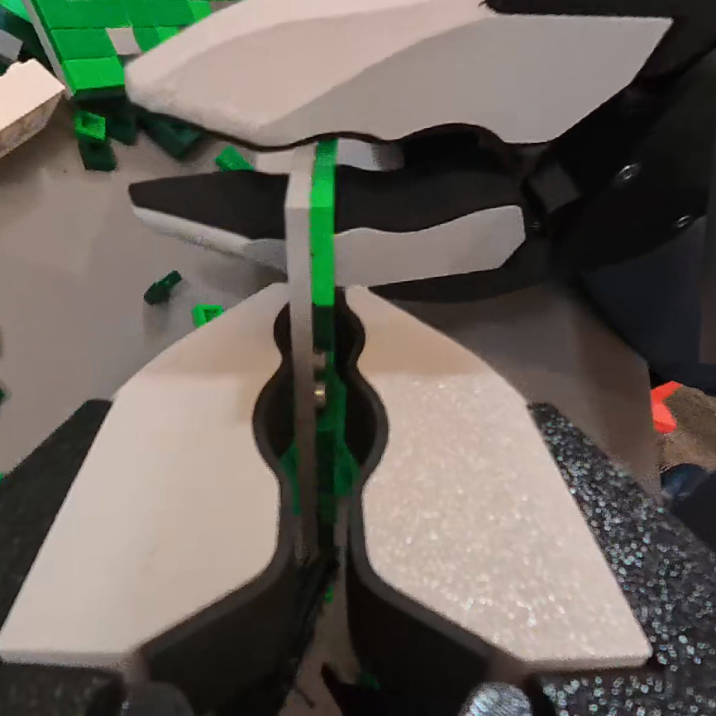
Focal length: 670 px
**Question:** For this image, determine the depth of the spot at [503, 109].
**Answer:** about 121 millimeters

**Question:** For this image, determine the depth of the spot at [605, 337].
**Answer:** about 328 millimeters

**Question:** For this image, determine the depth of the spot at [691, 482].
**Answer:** about 475 millimeters

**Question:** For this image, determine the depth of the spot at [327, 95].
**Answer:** about 102 millimeters

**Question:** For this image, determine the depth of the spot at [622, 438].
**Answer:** about 298 millimeters

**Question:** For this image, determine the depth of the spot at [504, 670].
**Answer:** about 65 millimeters

